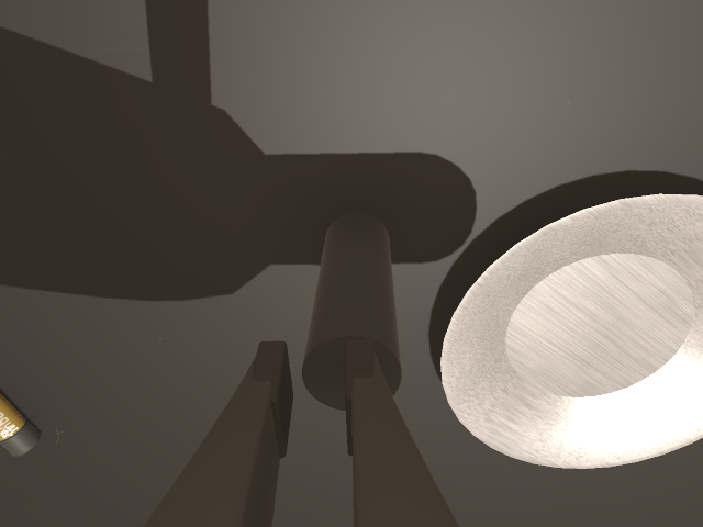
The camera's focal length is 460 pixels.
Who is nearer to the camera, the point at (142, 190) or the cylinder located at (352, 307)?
the cylinder located at (352, 307)
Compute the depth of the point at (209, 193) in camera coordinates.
about 18.7 cm
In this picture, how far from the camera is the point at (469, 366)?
about 20.9 cm
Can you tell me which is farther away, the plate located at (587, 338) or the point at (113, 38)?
the plate located at (587, 338)
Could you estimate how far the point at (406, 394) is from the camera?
about 23.9 cm
